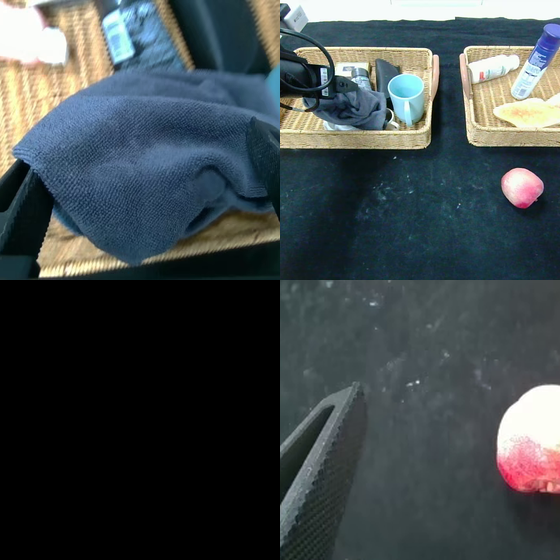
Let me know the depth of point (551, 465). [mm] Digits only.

242

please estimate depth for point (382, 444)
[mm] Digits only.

347

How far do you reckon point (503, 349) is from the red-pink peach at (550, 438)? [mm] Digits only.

123

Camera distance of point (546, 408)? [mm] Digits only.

249

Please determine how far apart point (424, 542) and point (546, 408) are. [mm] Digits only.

135

